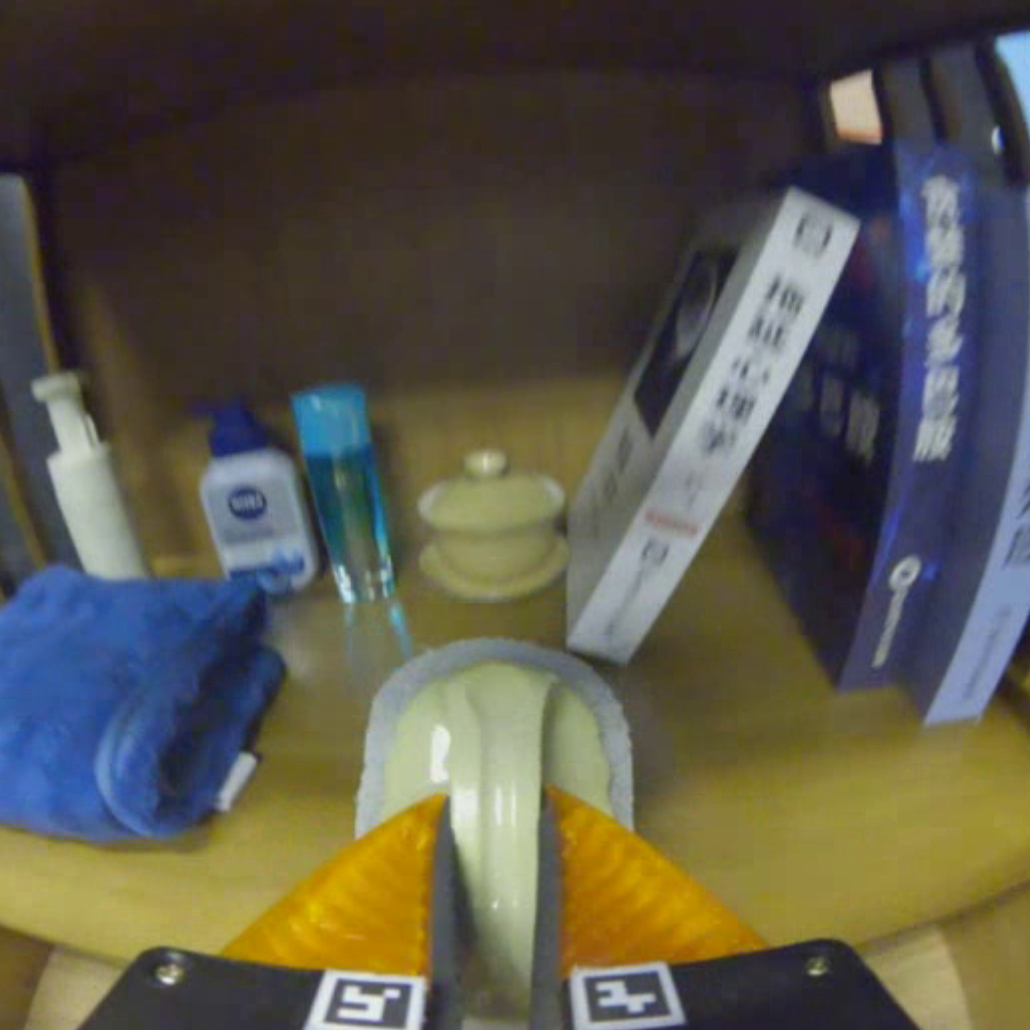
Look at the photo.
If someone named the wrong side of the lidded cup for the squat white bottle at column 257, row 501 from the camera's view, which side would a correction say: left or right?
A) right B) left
B
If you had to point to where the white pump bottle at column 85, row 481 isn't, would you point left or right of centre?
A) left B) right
B
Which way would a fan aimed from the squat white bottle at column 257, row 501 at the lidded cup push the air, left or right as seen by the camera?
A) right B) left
A
